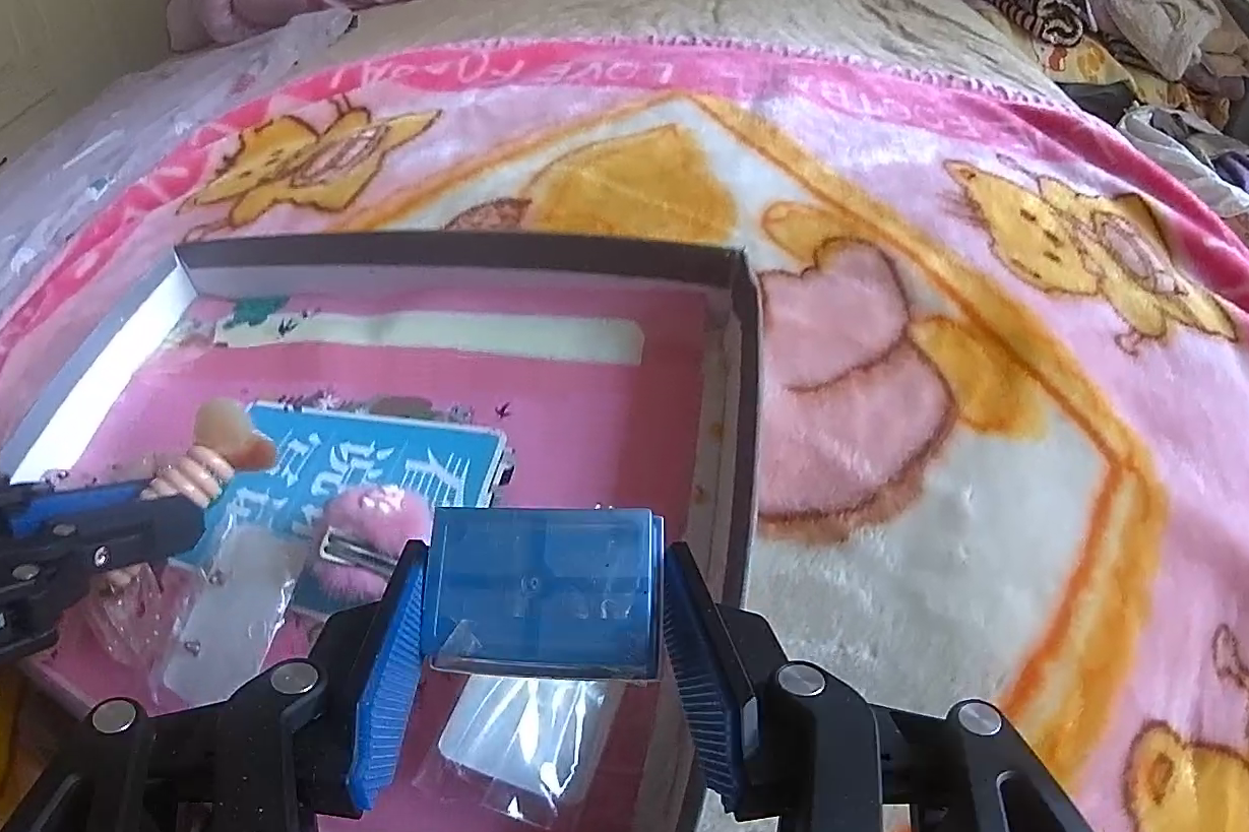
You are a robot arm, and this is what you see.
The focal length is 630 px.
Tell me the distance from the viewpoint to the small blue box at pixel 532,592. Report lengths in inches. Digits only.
4.1
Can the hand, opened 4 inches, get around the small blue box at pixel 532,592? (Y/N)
Y
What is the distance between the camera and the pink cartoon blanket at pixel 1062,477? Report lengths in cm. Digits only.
17.7
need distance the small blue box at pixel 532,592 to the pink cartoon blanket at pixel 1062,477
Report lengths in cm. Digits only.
21.2
